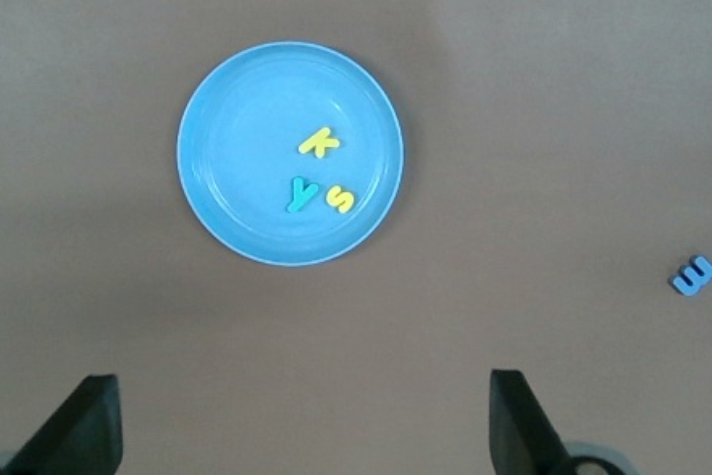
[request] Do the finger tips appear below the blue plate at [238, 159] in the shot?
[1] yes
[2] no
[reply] 1
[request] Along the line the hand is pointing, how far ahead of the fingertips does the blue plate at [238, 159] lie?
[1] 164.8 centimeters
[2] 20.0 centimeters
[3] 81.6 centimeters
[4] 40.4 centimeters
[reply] 4
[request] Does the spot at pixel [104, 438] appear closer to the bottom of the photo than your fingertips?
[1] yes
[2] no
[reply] 1
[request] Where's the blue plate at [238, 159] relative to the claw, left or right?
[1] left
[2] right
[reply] 1
